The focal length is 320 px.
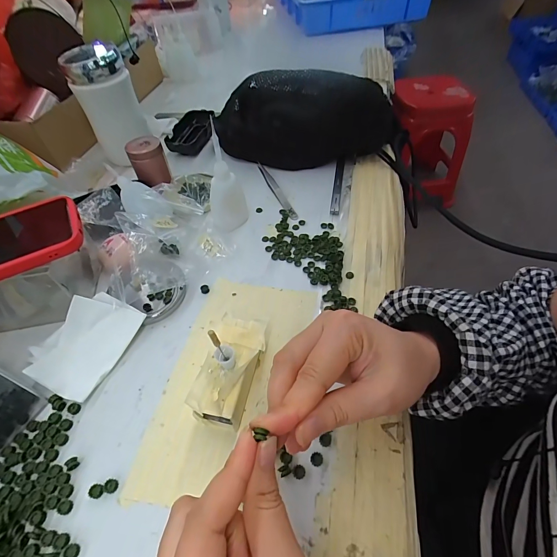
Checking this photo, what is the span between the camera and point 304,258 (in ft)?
1.16

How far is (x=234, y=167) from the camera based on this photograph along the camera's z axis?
48.5 cm

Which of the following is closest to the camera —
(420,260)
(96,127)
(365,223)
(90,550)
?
(90,550)

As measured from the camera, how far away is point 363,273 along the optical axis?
13.13 inches

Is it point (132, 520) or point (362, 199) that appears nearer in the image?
point (132, 520)

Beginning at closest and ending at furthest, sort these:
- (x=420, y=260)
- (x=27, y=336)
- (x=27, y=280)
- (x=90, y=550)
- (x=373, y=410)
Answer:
(x=373, y=410) → (x=90, y=550) → (x=27, y=280) → (x=27, y=336) → (x=420, y=260)

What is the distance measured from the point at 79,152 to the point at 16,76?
0.11 meters

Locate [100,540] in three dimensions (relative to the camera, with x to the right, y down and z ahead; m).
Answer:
(-0.118, 0.173, 0.210)

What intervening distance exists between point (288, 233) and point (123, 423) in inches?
9.89

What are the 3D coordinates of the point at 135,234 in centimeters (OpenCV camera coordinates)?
(-14.4, -4.4, 32.2)

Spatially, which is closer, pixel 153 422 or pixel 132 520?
pixel 132 520

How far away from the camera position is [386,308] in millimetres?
284

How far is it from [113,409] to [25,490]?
70mm

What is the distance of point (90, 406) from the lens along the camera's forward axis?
0.26m

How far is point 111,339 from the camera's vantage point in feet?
0.96

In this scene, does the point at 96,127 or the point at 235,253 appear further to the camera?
the point at 96,127

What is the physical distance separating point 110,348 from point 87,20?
550 millimetres

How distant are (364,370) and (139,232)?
0.26 metres

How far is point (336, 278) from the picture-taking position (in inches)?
13.00

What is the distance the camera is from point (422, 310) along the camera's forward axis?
255 mm

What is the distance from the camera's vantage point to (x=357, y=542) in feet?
0.67

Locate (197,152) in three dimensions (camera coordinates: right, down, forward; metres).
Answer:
(-0.126, -0.197, 0.496)

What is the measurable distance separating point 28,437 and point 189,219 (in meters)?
0.26
